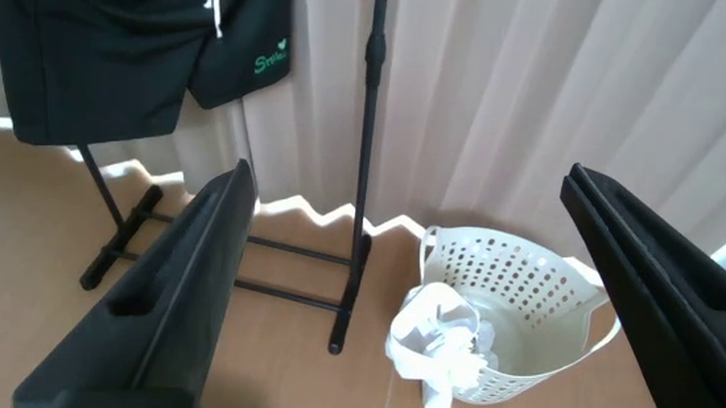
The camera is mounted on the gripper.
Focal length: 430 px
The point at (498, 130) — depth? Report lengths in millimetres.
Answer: 1061 millimetres or so.
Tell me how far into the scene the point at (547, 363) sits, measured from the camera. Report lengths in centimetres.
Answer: Maybe 102.2 centimetres.
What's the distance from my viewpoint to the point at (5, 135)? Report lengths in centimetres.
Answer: The depth is 164.7 centimetres.
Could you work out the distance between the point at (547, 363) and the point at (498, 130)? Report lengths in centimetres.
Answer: Roughly 58.9 centimetres.
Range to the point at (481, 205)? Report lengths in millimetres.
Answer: 1284 millimetres, roughly.
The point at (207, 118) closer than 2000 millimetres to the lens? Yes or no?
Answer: yes
